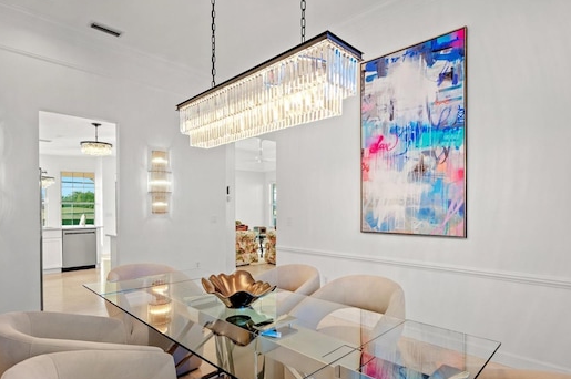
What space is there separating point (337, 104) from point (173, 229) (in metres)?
3.45

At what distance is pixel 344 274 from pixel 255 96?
7.51ft

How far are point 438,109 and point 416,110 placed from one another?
193mm

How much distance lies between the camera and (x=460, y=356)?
150 cm

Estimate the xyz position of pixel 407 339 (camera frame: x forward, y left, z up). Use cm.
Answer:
(172, -61, -75)

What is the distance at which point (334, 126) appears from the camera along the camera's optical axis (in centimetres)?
393

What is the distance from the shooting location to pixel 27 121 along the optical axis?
3790 mm

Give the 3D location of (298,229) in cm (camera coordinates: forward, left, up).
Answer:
(430, -17, -50)

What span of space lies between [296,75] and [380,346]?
4.77 ft

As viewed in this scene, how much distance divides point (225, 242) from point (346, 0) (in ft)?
12.0

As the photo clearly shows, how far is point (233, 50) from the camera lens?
4.38 m

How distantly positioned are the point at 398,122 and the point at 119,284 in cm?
275

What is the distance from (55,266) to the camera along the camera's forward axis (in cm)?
688

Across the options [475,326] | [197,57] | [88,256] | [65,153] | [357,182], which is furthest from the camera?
[65,153]

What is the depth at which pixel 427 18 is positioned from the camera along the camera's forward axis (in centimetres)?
320

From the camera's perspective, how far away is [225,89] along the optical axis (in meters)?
2.40

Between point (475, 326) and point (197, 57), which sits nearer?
point (475, 326)

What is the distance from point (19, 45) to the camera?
3.75 metres

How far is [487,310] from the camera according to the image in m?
2.73

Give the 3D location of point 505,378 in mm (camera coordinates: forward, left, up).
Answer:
(1198, -777, -669)

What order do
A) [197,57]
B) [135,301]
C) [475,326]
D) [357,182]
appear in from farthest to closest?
[197,57]
[357,182]
[475,326]
[135,301]

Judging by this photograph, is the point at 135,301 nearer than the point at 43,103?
Yes

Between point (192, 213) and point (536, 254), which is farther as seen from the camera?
point (192, 213)
